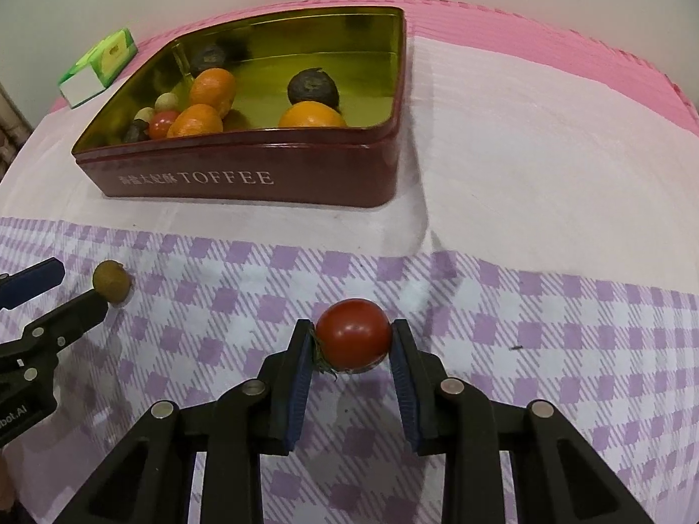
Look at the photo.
I want the one farther from the camera, the fruit at pixel [111, 281] or the red tomato at pixel [353, 334]. Return JSON.
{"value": "fruit"}

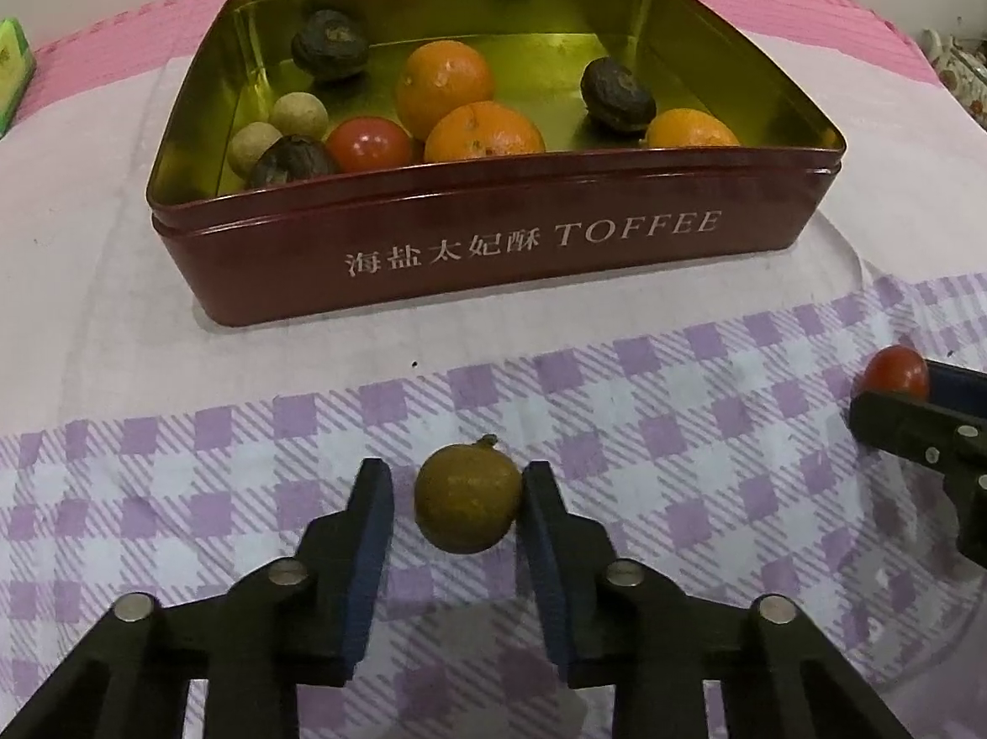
I want the one farther from the camera, the dark red TOFFEE tin at pixel [535, 251] or the small brown-green fruit at pixel [467, 499]. Return JSON.
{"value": "dark red TOFFEE tin"}

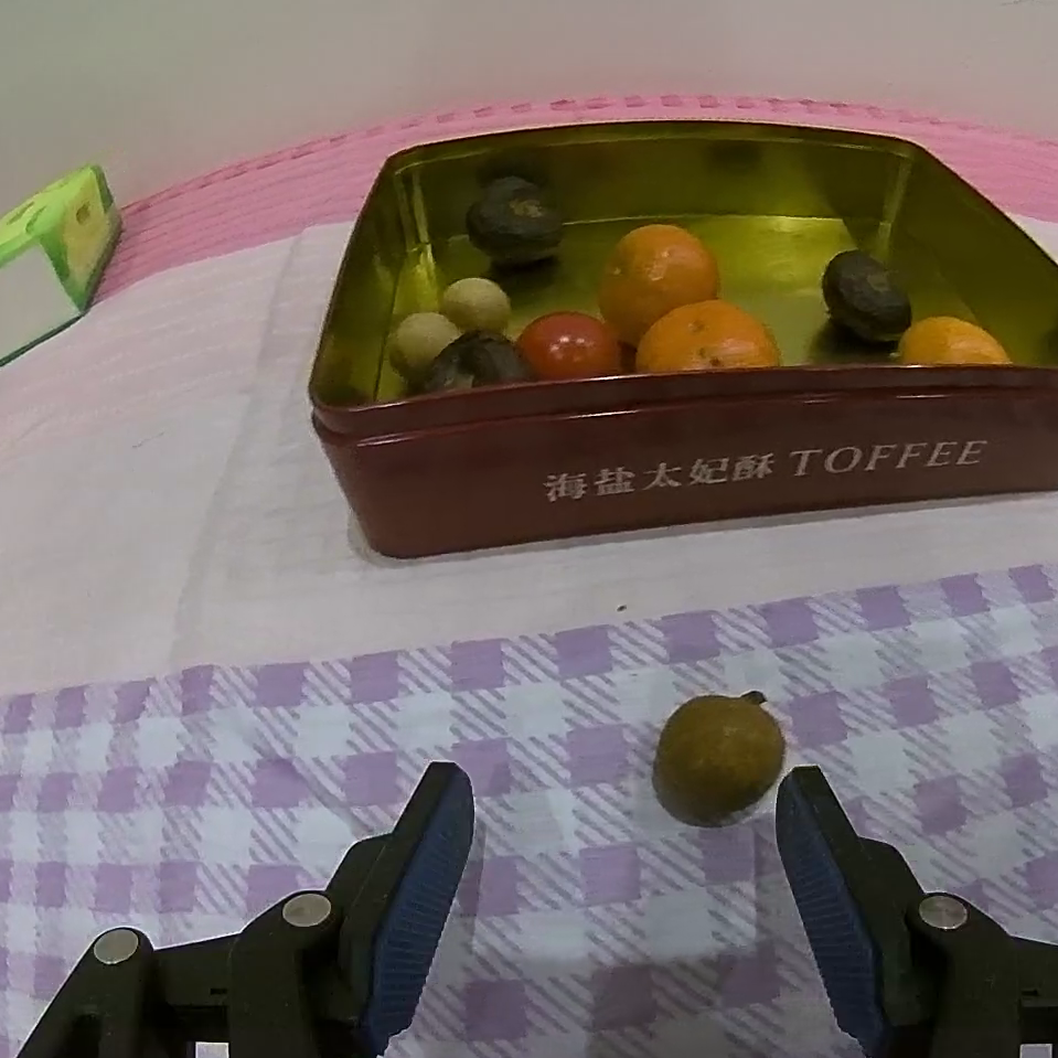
I want the one farther from the camera, the dark red TOFFEE tin at pixel [728, 484] or the small brown-green fruit at pixel [717, 760]. Return JSON.
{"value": "dark red TOFFEE tin"}

